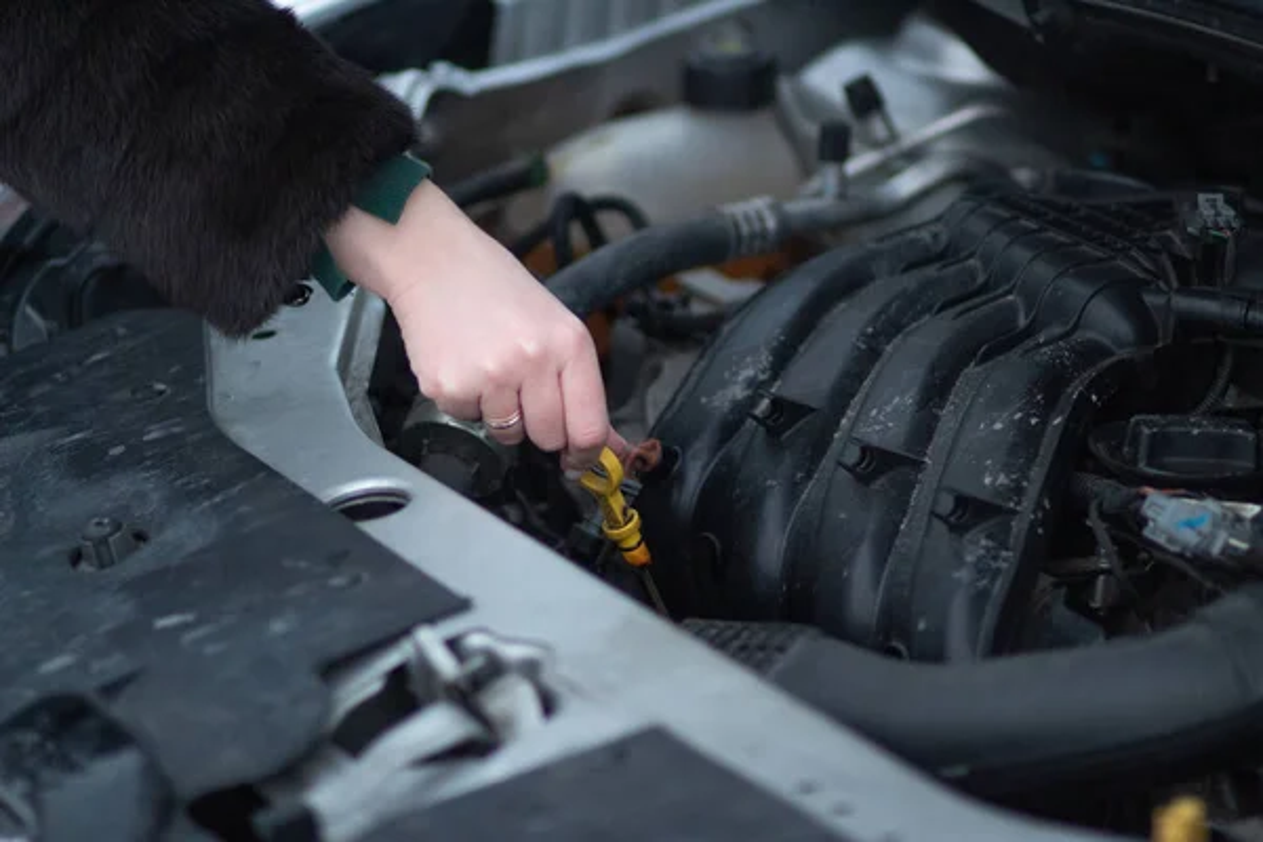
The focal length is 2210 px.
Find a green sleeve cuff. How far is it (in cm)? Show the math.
Pixel: (379, 207)
Opposite edges: (323, 287), (413, 158)
Span in the image = √((413 - 323)² + (287 - 158)²) = 157 px
True span ≈ 8.5 cm
Distance = focal length × true span / span in the image = 2210 × 8.5 / 157 = 119.6 cm
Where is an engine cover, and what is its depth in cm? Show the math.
Pixel: (904, 426)
Opposite edges: (680, 611), (1169, 207)
Span in the image = √((1169 - 680)² + (611 - 207)²) = 634 px
True span ≈ 37.2 cm
Distance = focal length × true span / span in the image = 2210 × 37.2 / 634 = 129.7 cm
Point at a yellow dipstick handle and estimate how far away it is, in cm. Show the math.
Pixel: (615, 508)
Opposite edges: (600, 453), (638, 565)
Span in the image = √((638 - 600)² + (565 - 453)²) = 118 px
True span ≈ 6.8 cm
Distance = focal length × true span / span in the image = 2210 × 6.8 / 118 = 127.4 cm
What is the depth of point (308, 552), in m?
1.137
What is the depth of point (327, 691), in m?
1.041
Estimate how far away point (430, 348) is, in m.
1.184
